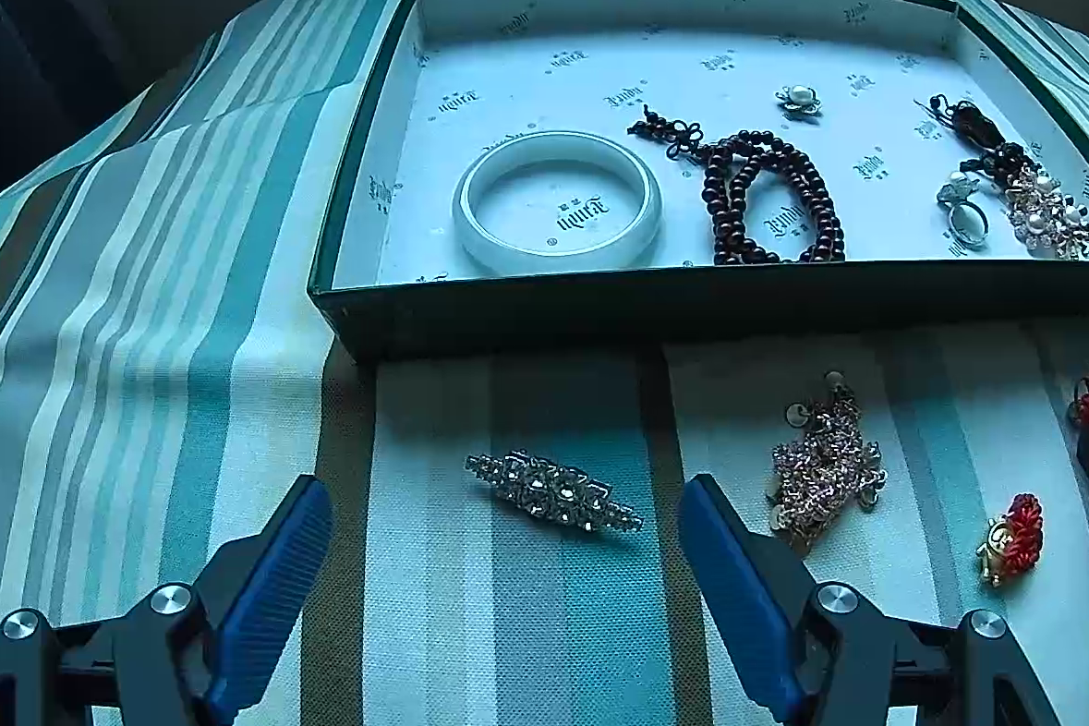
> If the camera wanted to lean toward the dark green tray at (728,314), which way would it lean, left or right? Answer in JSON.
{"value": "right"}
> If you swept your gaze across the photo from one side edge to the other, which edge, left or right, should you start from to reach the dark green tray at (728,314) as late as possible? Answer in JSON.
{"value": "left"}
